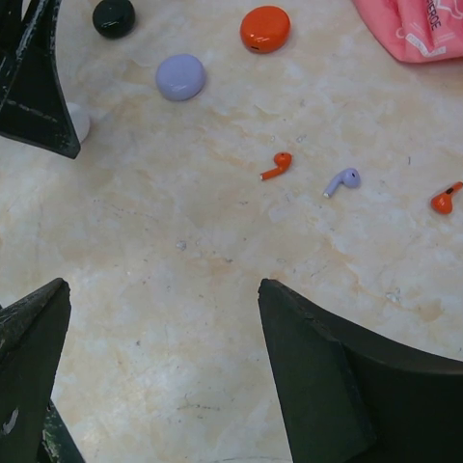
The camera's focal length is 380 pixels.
To spot the lavender earbud near 348,177 near the beginning of an edge-to-edge sweep of the photo, should the sweep begin at the left or right edge?

Right

For someone looking through this camera's viewfinder, is the pink cloth near 420,31 on their left or right?

Right

